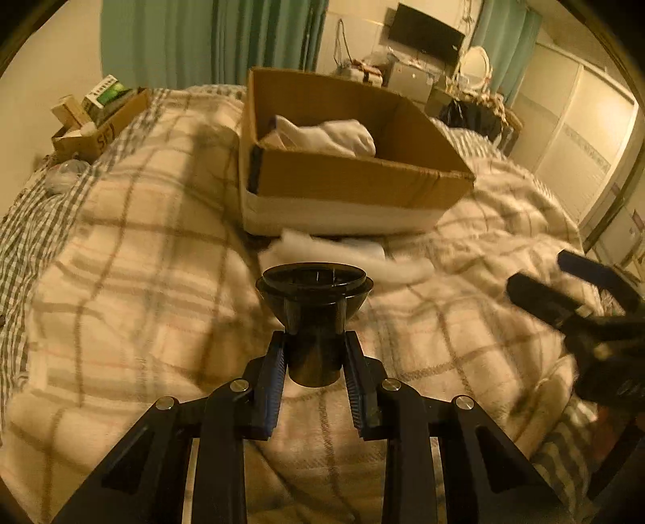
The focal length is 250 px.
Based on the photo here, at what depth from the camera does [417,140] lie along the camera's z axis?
266 mm

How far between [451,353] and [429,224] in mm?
157

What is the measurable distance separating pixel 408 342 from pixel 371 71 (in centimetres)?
204.9

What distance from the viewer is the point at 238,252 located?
18.8 centimetres

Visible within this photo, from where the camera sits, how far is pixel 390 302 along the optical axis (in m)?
0.18

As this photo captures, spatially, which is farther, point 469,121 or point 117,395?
point 469,121

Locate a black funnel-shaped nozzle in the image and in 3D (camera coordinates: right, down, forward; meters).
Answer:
(313, 306), at (0.000, 0.012, 0.099)

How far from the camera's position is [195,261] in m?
0.17

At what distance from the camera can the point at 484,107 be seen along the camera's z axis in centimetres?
99.3

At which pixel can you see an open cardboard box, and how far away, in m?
(346, 177), 0.165 m

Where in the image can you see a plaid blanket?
[133, 282]

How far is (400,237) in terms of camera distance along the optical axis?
251 mm

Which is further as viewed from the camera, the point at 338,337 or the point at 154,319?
the point at 154,319

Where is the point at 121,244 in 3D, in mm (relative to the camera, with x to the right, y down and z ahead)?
(-152, -25, 153)

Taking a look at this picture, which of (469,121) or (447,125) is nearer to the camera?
(469,121)

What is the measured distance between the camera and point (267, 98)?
0.24 meters

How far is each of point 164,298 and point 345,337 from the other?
127 millimetres

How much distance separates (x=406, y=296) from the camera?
190 millimetres

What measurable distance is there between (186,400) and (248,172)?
0.472 feet

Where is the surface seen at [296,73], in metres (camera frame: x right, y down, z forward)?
(-0.020, -0.238, 0.221)
